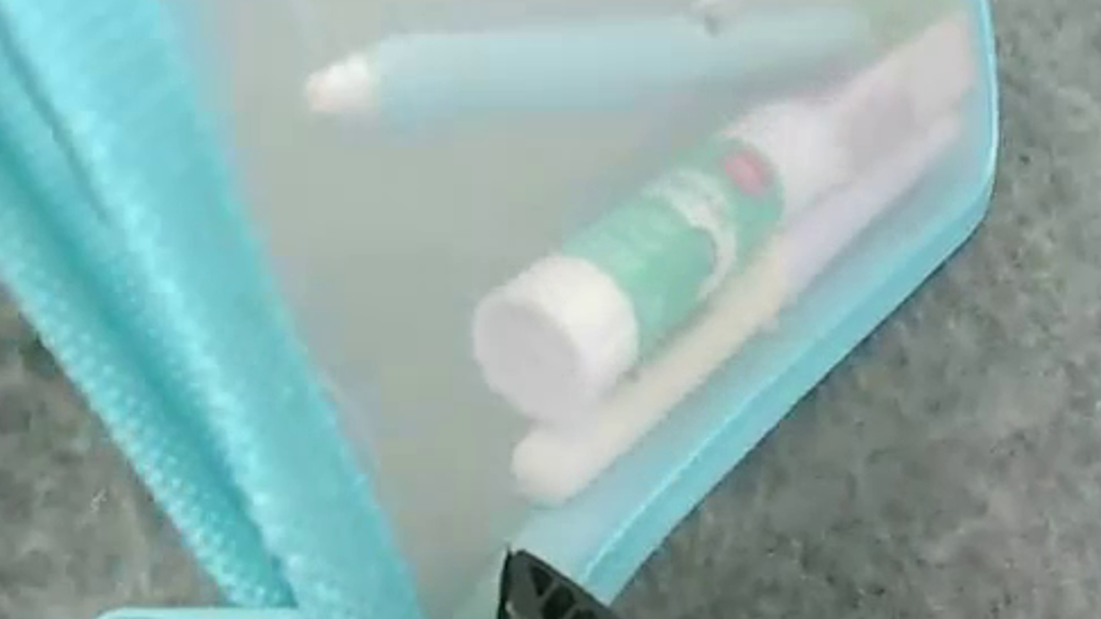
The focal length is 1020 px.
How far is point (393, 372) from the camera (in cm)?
15.8
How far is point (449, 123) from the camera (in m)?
0.163
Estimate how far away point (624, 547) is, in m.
0.184
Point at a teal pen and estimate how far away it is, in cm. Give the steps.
Pixel: (617, 62)
Edge pixels: (583, 23), (590, 109)
Apparent size = sqrt((590 - 583)^2 + (109 - 23)^2) = 86 px
Real size: about 1.5 cm
Distance from the camera = focal length * real size / apparent size = 1020 * 1.5 / 86 = 17.8 cm
